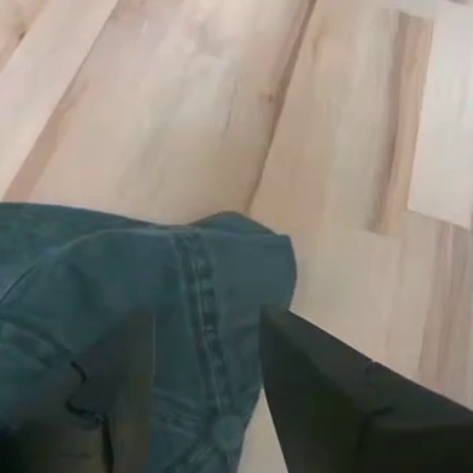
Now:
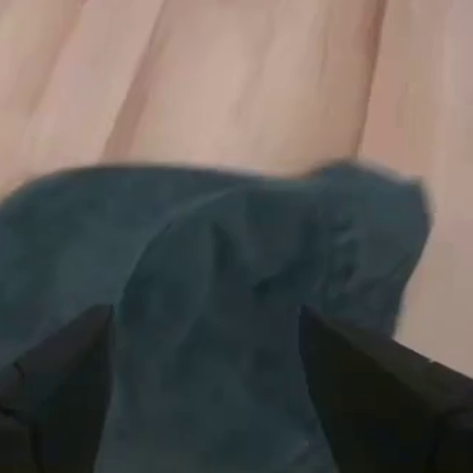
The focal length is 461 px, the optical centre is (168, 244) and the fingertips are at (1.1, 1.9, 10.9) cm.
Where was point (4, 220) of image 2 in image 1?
out of view
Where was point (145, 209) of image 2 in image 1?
[25, 247]
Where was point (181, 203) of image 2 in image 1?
[60, 243]
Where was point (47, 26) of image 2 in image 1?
out of view
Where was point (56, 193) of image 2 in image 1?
out of view
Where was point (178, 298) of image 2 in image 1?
[36, 335]
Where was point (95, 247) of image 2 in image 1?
out of view
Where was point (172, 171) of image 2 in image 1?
[65, 212]
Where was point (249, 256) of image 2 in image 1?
[111, 297]
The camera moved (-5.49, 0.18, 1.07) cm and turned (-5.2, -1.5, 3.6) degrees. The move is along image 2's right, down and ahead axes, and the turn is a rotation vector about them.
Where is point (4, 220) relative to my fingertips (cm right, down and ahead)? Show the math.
Match in image 1: out of view, so can't triangulate
Estimated depth ≈ 21.2 cm
Right of the camera = (x - centre x) × depth / focal length = (4 - 168) × 21.2 / 461 = -7.5 cm
Down from the camera = (y - centre y) × depth / focal length = (220 - 244) × 21.2 / 461 = -1.1 cm
Offset = (right, down, depth) - fingertips = (-7.5, -1.1, 21.2) - (1.1, 1.9, 10.9) = (-8.6, -3.0, 10.3) cm
Is that point where the fingertips would close? no
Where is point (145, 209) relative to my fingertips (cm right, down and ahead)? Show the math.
Match in image 1: (25, 247)
Lens distortion: small
Corrected for the turn = (25, 247) rotated by (5.2, 1.5, -3.6) degrees = (37, 214)
Disparity in x = 37 - 145 = -108 px
Pixels from centre = 37 - 168 = -131 px
Depth = (focal length × move right - pixels from centre × move ahead) / disparity = (461 × (-5.49) - (-131) × 1.07) / (-108) = (-2530.89 - (-140.17)) / (-108) = -2390.72 / (-108) = 22.1 cm
Right of the camera = (x - centre x) × depth / focal length = (145 - 168) × 22.1 / 461 = -1.1 cm
Down from the camera = (y - centre y) × depth / focal length = (209 - 244) × 22.1 / 461 = -1.7 cm
Offset = (right, down, depth) - fingertips = (-1.1, -1.7, 22.1) - (1.1, 1.9, 10.9) = (-2.2, -3.6, 11.2) cm
Is that point where the fingertips would close? no
